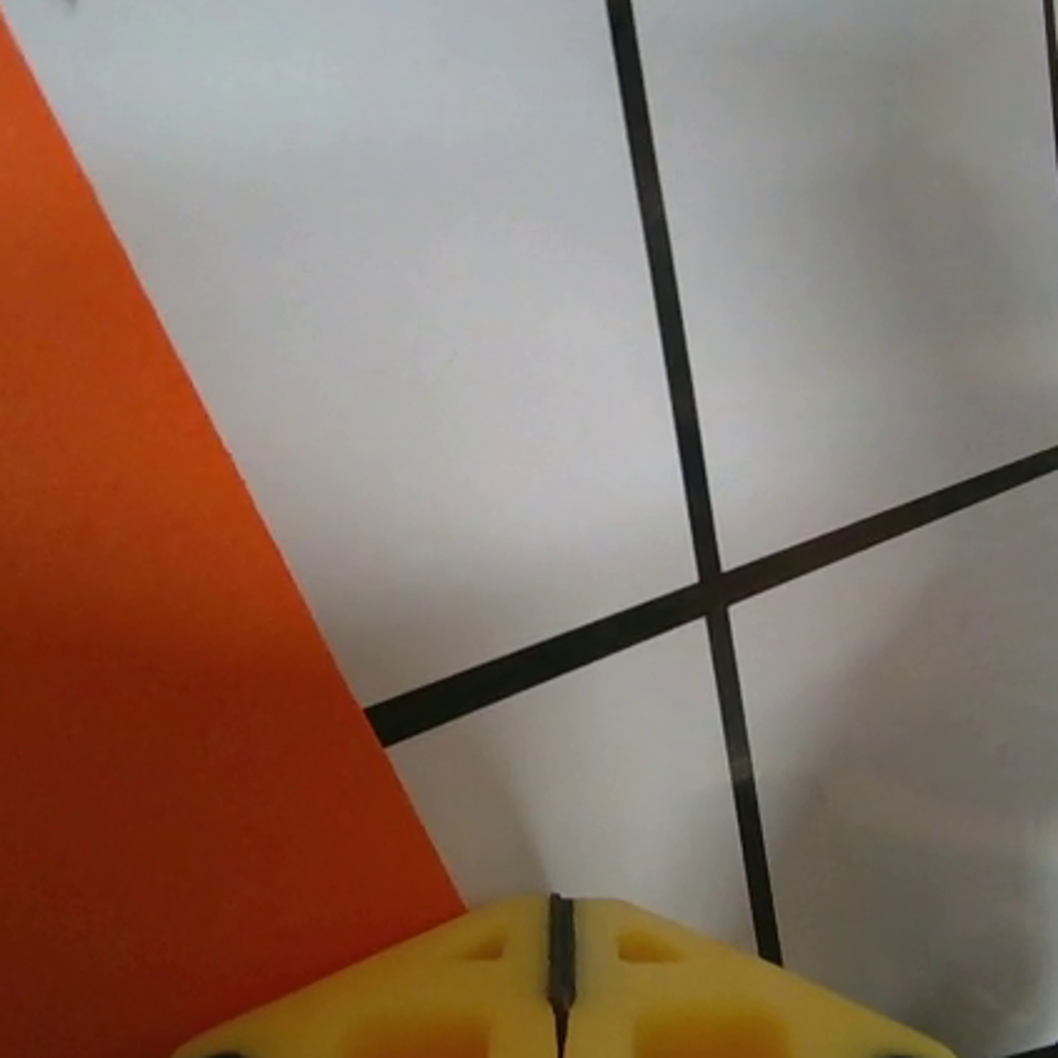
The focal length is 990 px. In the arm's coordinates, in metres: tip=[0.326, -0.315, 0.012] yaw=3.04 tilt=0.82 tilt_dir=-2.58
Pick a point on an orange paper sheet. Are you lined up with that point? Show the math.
Orange paper sheet: pixel (78, 799)
Where the gripper would land if lowered straight down: (536, 935)
Gap right in the image: about -0.042 m
Gap up in the image: about 0.020 m
Image right, in the arm's axes = (cos(yaw), sin(yaw)) = (cos(3.04), sin(3.04)) = (-0.995, 0.101)
Image up, in the arm's axes = (-sin(yaw), cos(yaw)) = (-0.101, -0.995)
Move = gap right * image right + gap up * image up = -0.042 * (-0.995, 0.101) + 0.020 * (-0.101, -0.995) = (0.040, -0.024) m
Goal = tip + move = (0.326, -0.315) + (0.040, -0.024) = (0.366, -0.339) m
Length of the move = sqrt(0.040^2 + (-0.024)^2) = 0.047 m
Lined up (within 0.02 m)? 0.047 >= 0.02, so no
